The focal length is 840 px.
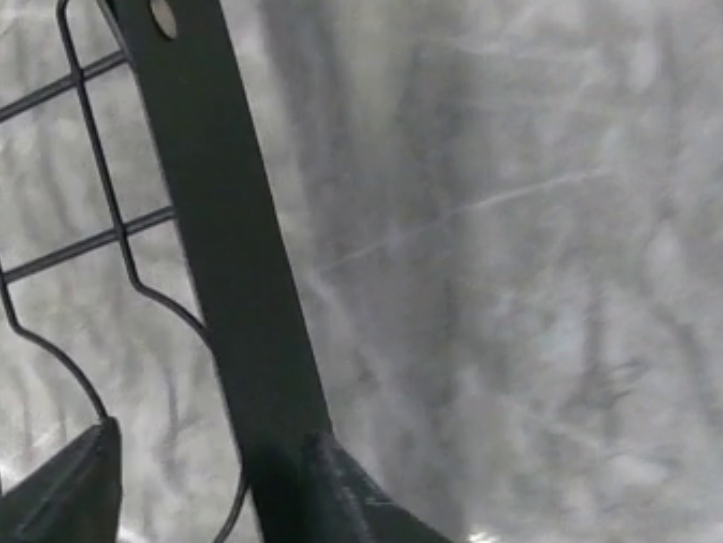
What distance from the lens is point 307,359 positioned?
0.567ft

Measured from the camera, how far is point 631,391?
0.18 m

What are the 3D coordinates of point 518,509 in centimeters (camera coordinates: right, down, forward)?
(3.4, 5.3, 18.7)

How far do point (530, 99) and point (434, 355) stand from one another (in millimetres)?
58

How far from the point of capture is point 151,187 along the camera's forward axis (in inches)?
8.19

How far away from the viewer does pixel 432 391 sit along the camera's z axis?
0.19 meters

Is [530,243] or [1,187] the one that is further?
[1,187]

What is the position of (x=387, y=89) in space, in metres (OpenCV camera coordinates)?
(0.005, -0.040, 0.193)

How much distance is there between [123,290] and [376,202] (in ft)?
0.23

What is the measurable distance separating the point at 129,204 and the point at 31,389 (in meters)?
0.06

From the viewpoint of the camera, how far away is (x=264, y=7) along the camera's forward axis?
0.20 meters

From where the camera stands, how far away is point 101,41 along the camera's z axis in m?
0.21

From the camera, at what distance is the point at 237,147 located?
170mm

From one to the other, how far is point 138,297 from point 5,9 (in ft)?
0.28

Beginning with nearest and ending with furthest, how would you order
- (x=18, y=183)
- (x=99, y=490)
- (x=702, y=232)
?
(x=99, y=490), (x=702, y=232), (x=18, y=183)

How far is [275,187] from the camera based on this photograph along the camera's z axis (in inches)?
7.85

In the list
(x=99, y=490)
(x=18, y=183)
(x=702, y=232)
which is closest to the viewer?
(x=99, y=490)

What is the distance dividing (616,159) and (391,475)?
83 mm

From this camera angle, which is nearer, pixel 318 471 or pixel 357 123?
pixel 318 471

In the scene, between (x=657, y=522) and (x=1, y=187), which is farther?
(x=1, y=187)

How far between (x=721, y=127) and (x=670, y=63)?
0.64 inches

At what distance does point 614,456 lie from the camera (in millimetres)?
182

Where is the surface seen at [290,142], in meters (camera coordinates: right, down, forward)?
(-0.017, -0.030, 0.199)
